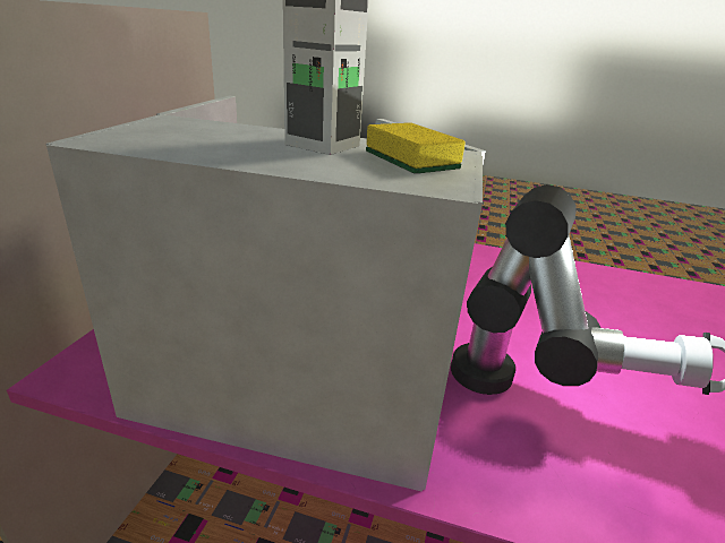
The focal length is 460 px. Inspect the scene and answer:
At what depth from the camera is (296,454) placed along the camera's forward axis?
66.0 centimetres

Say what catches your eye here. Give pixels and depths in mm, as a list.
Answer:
- sponge [415,147]: 500 mm

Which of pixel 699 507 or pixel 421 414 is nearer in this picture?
pixel 421 414

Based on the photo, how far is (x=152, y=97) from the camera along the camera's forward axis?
117.5 cm

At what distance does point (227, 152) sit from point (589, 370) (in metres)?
0.579

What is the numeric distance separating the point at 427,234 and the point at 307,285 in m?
0.151

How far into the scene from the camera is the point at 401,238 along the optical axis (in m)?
0.471

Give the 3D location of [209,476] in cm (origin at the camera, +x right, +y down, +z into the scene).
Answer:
(-51.5, 68.9, 154.3)

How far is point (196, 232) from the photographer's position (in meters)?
0.525

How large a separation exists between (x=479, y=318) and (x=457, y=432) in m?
0.187

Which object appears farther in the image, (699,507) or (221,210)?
(699,507)

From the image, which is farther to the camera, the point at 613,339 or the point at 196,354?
the point at 613,339

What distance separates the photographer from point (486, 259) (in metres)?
1.301

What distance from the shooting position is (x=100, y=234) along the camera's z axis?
0.558 m

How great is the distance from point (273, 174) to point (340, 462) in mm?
411

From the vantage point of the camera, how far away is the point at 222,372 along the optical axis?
619 millimetres

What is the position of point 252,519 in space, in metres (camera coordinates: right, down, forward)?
(-0.341, 0.768, 1.421)

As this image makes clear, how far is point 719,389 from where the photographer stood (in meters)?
0.640
